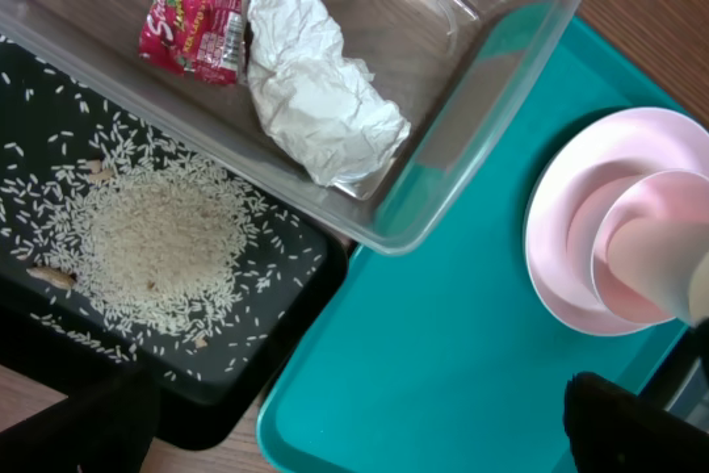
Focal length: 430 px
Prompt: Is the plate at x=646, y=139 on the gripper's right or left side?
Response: right

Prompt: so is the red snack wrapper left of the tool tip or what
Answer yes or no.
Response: yes

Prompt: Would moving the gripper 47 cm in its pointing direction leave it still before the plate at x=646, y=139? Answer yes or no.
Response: no

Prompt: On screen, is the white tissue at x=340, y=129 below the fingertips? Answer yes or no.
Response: no

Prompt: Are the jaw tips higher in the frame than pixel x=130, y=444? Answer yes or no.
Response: yes

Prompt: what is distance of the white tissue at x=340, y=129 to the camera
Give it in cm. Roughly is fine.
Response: 26

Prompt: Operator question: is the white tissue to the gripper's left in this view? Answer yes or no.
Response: yes

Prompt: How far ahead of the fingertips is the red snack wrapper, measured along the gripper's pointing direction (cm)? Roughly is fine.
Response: 21

